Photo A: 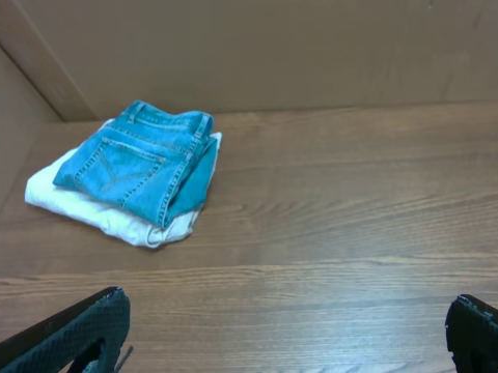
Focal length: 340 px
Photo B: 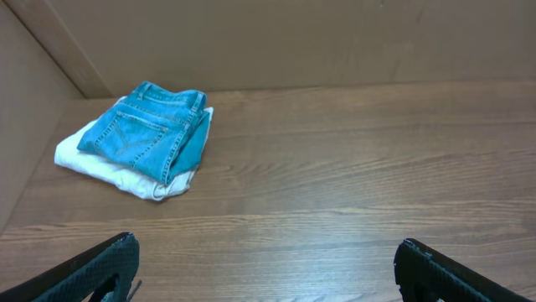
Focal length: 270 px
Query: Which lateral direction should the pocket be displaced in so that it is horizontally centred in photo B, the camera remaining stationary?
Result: right
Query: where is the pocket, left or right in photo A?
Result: left
